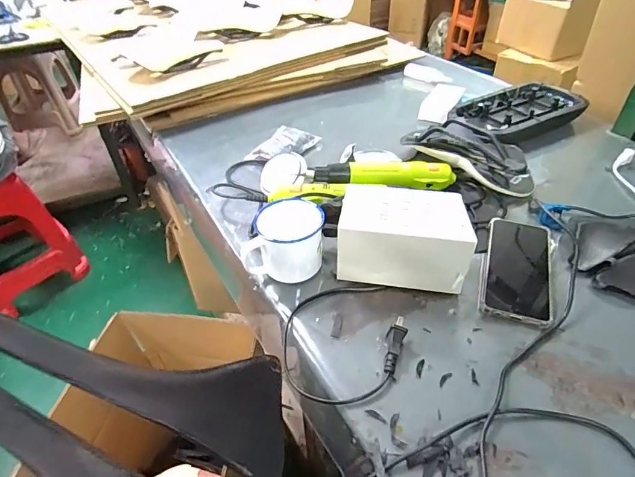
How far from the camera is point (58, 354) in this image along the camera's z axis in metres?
0.176

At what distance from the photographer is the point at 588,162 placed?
2.632ft

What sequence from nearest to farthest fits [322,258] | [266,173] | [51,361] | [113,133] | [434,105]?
1. [51,361]
2. [322,258]
3. [266,173]
4. [434,105]
5. [113,133]

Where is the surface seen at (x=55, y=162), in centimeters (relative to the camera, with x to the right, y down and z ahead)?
(-137.7, -40.1, 212.4)

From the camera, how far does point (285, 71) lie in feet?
3.108

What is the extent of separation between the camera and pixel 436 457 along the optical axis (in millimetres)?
368

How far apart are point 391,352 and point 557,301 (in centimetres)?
22.0

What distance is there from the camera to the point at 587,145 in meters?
0.830

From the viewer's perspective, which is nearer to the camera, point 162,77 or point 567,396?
point 567,396

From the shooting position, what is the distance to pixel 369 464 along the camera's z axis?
0.370 meters

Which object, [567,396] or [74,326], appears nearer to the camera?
[567,396]

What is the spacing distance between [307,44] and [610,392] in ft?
3.449

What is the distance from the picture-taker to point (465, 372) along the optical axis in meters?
0.432

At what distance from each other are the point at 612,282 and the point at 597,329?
0.073 m

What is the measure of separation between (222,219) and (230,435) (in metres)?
0.448

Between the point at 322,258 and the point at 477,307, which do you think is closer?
the point at 477,307

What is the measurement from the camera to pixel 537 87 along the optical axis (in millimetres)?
874

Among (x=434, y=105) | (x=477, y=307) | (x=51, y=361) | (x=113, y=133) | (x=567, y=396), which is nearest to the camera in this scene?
(x=51, y=361)

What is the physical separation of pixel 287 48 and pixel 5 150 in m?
0.996

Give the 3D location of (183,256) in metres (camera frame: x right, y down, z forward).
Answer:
(-0.398, 0.053, 1.196)

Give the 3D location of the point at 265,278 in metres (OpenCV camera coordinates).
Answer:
(-0.069, 0.054, 0.540)

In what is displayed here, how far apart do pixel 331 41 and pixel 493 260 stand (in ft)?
2.847

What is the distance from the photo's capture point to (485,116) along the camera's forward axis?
82.7cm
